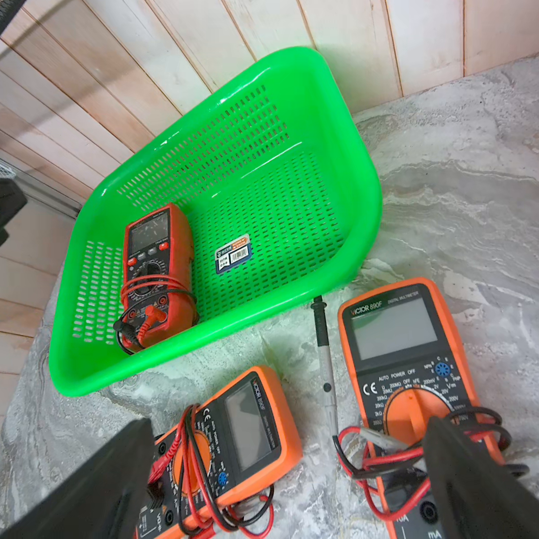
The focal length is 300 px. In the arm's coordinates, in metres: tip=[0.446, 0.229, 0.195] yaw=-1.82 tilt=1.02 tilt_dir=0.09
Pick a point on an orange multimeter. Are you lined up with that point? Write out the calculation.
Orange multimeter: at (405, 358)
Where the gripper would land if lowered vertically: (387, 433)
Error right in the image ≈ 0.016 m
Error up in the image ≈ 0.045 m
Image right, in the arm's axes = (cos(yaw), sin(yaw)) = (cos(-1.82), sin(-1.82)) = (-0.247, -0.969)
Image up, in the arm's axes = (-sin(yaw), cos(yaw)) = (0.969, -0.247)
Move = error right × image right + error up × image up = 0.016 × (-0.247, -0.969) + 0.045 × (0.969, -0.247) = (0.040, -0.027) m
Goal = tip + move = (0.446, 0.229) + (0.040, -0.027) = (0.486, 0.202) m
Distance to move = √(0.040² + (-0.027)²) = 0.048 m
Lined up (within 0.02 m)? 0.048 ≥ 0.02, so no
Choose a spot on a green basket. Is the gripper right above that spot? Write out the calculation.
Green basket: at (262, 165)
Where the gripper would land if lowered vertically: (387, 433)
Error right in the image ≈ -0.133 m
Error up in the image ≈ 0.298 m
Image right, in the arm's axes = (cos(yaw), sin(yaw)) = (cos(-1.82), sin(-1.82)) = (-0.247, -0.969)
Image up, in the arm's axes = (-sin(yaw), cos(yaw)) = (0.969, -0.247)
Move = error right × image right + error up × image up = -0.133 × (-0.247, -0.969) + 0.298 × (0.969, -0.247) = (0.322, 0.055) m
Goal = tip + move = (0.446, 0.229) + (0.322, 0.055) = (0.768, 0.284) m
Distance to move = √(0.322² + 0.055²) = 0.327 m
Lined up (within 0.02 m)? 0.327 ≥ 0.02, so no
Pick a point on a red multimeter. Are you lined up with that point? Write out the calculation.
Red multimeter: at (157, 296)
Where the gripper would land if lowered vertically: (387, 433)
Error right in the image ≈ -0.232 m
Error up in the image ≈ 0.124 m
Image right, in the arm's axes = (cos(yaw), sin(yaw)) = (cos(-1.82), sin(-1.82)) = (-0.247, -0.969)
Image up, in the arm's axes = (-sin(yaw), cos(yaw)) = (0.969, -0.247)
Move = error right × image right + error up × image up = -0.232 × (-0.247, -0.969) + 0.124 × (0.969, -0.247) = (0.177, 0.194) m
Goal = tip + move = (0.446, 0.229) + (0.177, 0.194) = (0.623, 0.423) m
Distance to move = √(0.177² + 0.194²) = 0.263 m
Lined up (within 0.02 m)? 0.263 ≥ 0.02, so no
